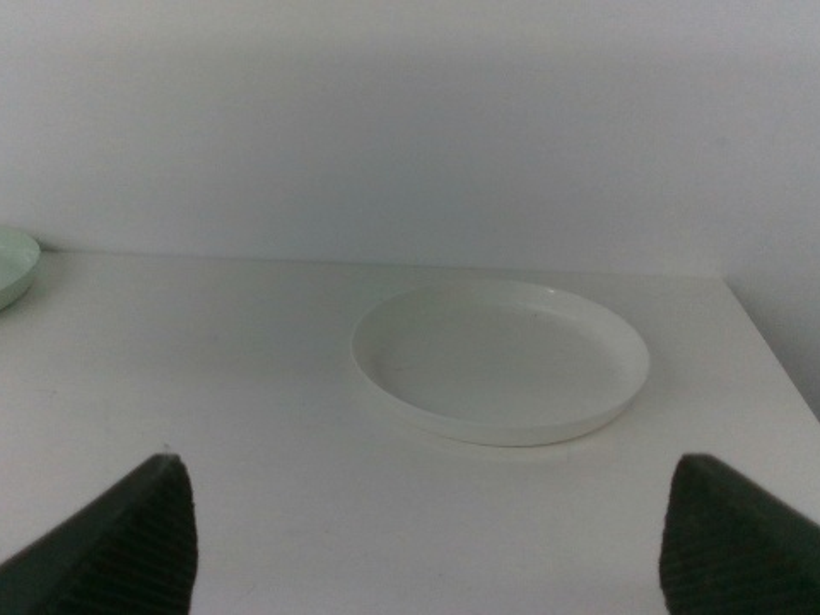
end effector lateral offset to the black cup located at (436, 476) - black cup not found
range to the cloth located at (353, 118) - can't see any cloth
